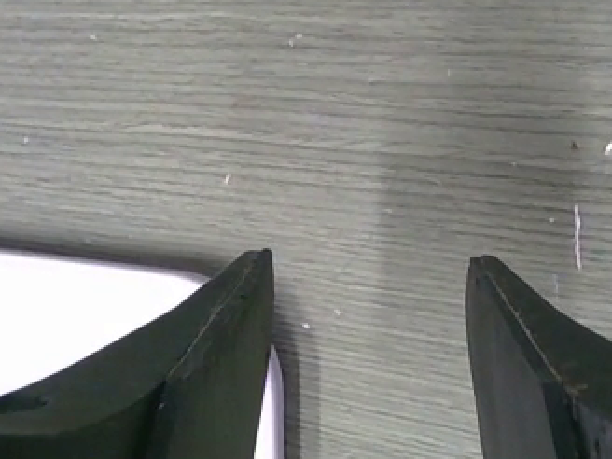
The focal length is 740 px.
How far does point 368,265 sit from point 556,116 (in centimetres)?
6.9

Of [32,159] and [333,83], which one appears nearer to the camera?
[333,83]

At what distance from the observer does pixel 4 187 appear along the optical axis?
269 millimetres

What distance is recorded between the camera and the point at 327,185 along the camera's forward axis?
21.7 cm

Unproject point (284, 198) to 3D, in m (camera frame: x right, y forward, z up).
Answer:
(-0.006, 0.223, 0.009)

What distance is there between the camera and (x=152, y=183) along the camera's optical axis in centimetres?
24.2

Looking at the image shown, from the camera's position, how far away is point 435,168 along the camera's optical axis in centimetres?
20.2

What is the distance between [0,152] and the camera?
0.876ft

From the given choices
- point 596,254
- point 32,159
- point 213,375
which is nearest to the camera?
point 213,375

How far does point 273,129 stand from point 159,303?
2.74 inches

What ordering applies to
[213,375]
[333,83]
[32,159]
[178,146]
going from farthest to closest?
[32,159]
[178,146]
[333,83]
[213,375]

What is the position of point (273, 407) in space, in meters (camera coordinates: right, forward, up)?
(-0.009, 0.224, -0.053)

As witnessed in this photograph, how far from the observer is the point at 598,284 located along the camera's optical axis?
0.19 metres

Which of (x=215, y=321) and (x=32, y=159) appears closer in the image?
(x=215, y=321)

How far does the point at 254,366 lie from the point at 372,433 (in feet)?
0.35

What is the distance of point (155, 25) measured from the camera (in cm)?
23.2

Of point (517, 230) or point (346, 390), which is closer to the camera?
point (517, 230)

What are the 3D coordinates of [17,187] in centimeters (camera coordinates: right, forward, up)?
(-10.0, 26.6, 1.5)

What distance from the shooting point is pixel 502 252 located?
19.8 centimetres

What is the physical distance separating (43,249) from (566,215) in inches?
7.00

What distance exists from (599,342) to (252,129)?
0.487 ft

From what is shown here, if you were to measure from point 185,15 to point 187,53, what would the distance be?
1.1cm

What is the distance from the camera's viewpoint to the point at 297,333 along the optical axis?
0.23 metres
